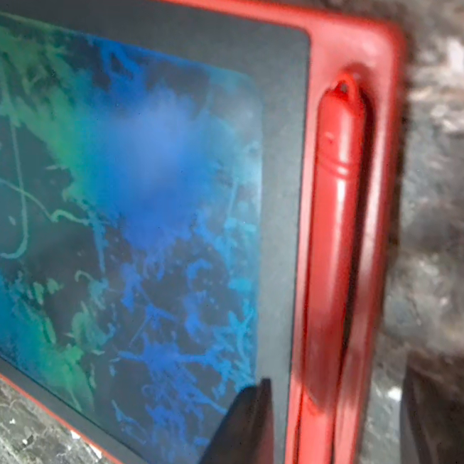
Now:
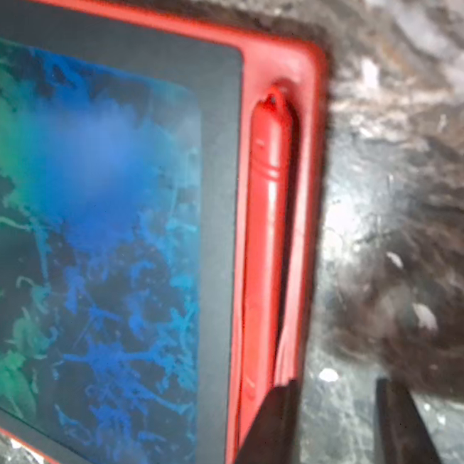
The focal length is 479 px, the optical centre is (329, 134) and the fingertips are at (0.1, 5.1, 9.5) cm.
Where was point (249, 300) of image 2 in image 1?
[312, 308]
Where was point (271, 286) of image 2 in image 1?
[336, 294]
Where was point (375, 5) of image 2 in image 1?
out of view
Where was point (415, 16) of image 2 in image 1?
out of view
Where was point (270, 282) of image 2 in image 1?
[335, 290]
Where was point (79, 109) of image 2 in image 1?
[136, 99]
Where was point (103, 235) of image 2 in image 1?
[159, 232]
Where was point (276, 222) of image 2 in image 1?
[344, 224]
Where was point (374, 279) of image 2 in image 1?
[454, 292]
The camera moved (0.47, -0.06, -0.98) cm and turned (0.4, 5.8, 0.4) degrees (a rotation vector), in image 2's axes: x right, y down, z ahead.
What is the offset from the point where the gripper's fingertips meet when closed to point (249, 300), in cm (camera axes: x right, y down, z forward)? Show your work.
In image 1: (312, 308)
Lens distortion: small
Without the rotation = (312, 308) rotated by (-0.4, -5.8, -0.4) degrees = (264, 314)
Disparity in x = 264 - 249 = 15 px
Pixels from centre = 264 - 329 = -65 px
Depth = (focal length * move right - pixels from centre * move ahead) / disparity = (479 * 0.47 - (-65) * (-0.98)) / 15 = (225.13 - 63.7) / 15 = 161.43 / 15 = 10.8 cm
Right of the camera ~ -1.8 cm
Down from the camera ~ 3.5 cm
From the fingertips = (right, down, depth) - fingertips = (-1.8, 3.5, 10.8) - (0.1, 5.1, 9.5) = (-1.9, -1.6, 1.3) cm
Is that point where the fingertips would close? no
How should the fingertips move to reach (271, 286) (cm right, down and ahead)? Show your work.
In image 1: (336, 294)
Lens distortion: small
Without the rotation = (336, 294) rotated by (-0.4, -5.8, -0.4) degrees = (289, 298)
Disparity in x = 289 - 271 = 18 px
Pixels from centre = 289 - 329 = -40 px
Depth = (focal length * move right - pixels from centre * move ahead) / disparity = (479 * 0.47 - (-40) * (-0.98)) / 18 = (225.13 - 39.2) / 18 = 185.93 / 18 = 10.3 cm
Right of the camera ~ -1.3 cm
Down from the camera ~ 3.1 cm
From the fingertips = (right, down, depth) - fingertips = (-1.3, 3.1, 10.3) - (0.1, 5.1, 9.5) = (-1.4, -2.0, 0.8) cm
Is that point where the fingertips would close? no
